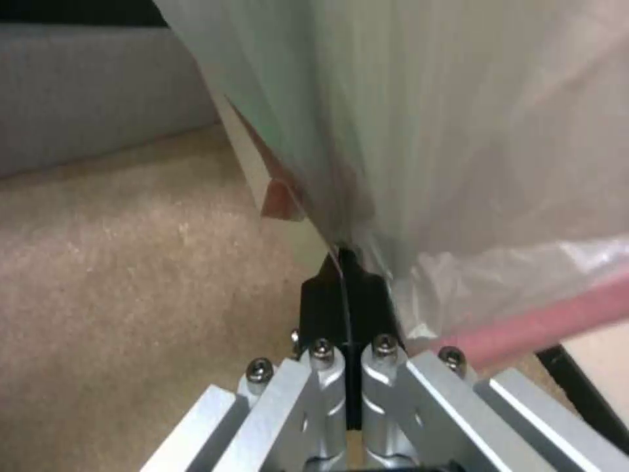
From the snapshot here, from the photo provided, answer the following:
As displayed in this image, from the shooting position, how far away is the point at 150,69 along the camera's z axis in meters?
0.551

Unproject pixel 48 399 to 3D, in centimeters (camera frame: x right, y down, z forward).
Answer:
(-32.5, 14.6, 37.8)

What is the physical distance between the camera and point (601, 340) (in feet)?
1.816

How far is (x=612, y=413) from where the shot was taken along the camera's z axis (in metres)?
0.563

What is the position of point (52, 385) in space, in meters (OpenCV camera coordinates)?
(-0.326, 0.136, 0.387)

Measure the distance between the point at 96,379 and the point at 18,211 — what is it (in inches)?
10.86

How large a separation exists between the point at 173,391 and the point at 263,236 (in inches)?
9.59

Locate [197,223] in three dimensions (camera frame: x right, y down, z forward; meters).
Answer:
(-0.209, -0.020, 0.558)

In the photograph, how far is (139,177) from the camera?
22.89 inches

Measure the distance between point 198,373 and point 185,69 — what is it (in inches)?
16.29

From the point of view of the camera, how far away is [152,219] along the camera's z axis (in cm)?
54.1

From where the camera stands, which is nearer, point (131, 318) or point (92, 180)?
point (131, 318)

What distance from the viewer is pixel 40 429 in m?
0.362

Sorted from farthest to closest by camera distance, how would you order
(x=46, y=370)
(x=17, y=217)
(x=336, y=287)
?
(x=17, y=217), (x=46, y=370), (x=336, y=287)

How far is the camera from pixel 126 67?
527 millimetres

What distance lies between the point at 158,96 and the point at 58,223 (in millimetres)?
234

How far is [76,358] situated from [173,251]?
0.169m

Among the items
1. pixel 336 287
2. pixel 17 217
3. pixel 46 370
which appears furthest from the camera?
pixel 17 217

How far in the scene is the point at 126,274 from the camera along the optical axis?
48.0 cm

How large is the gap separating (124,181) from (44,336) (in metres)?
0.234

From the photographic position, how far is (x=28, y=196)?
515 millimetres

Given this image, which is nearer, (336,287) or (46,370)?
(336,287)
